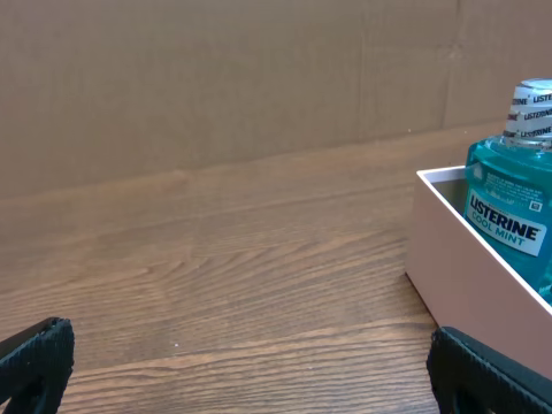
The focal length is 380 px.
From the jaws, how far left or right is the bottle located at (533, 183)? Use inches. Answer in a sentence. The left/right gap between the gripper fingers and the bottle located at (533, 183) measures 6.7 in to the right.
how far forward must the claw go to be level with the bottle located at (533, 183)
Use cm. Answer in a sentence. The forward offset of the bottle located at (533, 183) from the gripper's fingertips along the approach axis is 13.6 cm.
